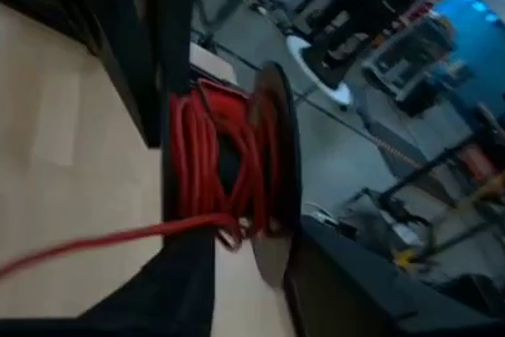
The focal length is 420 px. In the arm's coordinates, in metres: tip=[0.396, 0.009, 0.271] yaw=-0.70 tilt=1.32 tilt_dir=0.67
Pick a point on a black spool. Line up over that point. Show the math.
Black spool: at (269, 166)
Where the gripper would land: (255, 233)
Error right in the picture ≈ -0.005 m, after correcting for the viewing angle (in raw pixels, the point is right of the landing spot)
Error up in the picture ≈ 0.013 m
Picture right, in the arm's axes = (cos(yaw), sin(yaw)) = (cos(-0.70), sin(-0.70)) = (0.765, -0.644)
Picture up, in the arm's axes = (-sin(yaw), cos(yaw)) = (0.644, 0.765)
Move = error right × picture right + error up × picture up = -0.005 × (0.765, -0.644) + 0.013 × (0.644, 0.765) = (0.005, 0.013) m
Goal = tip + move = (0.396, 0.009) + (0.005, 0.013) = (0.401, 0.022) m
Length of the move = √(0.005² + 0.013²) = 0.014 m
Lined up before moving (within 0.02 m)? 0.014 < 0.02, so yes
